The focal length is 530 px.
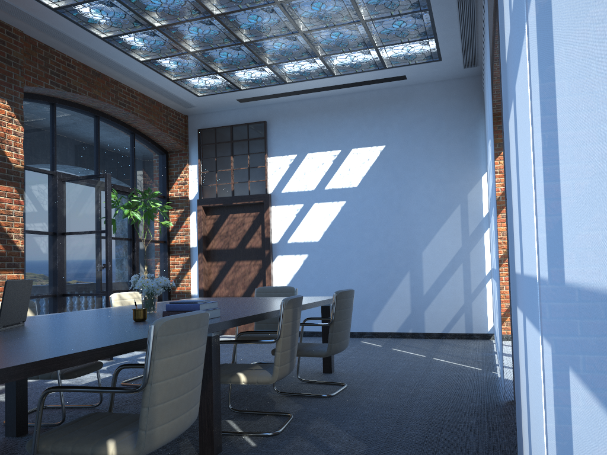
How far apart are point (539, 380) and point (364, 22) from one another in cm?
574

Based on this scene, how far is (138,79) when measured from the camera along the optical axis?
775 centimetres

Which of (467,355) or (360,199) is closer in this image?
(467,355)

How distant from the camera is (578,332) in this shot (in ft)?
2.37

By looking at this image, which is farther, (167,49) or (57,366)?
(167,49)

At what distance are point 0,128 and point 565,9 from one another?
6403 millimetres

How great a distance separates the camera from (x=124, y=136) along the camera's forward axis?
863 cm

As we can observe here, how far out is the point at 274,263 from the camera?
8.99 meters

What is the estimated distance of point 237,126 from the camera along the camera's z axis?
9.24 meters

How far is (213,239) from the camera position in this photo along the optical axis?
31.0 feet

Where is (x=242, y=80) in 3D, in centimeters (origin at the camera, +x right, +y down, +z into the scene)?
(-92, -255, 799)

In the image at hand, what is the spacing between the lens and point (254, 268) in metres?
9.16

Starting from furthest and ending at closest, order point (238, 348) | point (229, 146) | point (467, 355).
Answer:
point (229, 146) → point (238, 348) → point (467, 355)

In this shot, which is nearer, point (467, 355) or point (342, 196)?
point (467, 355)

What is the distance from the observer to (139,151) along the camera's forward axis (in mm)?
8974

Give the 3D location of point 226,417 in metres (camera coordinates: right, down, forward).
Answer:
(-0.59, 1.29, 4.00)

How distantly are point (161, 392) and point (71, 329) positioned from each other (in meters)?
1.02

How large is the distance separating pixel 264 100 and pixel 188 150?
176 centimetres

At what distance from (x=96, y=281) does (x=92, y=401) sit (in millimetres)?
2694

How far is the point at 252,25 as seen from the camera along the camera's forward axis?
20.4 ft

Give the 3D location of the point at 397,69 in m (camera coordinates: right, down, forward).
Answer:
(1.37, -2.61, 7.66)

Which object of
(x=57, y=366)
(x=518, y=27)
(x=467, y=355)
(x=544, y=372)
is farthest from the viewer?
(x=467, y=355)

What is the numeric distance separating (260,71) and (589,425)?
7.59 metres
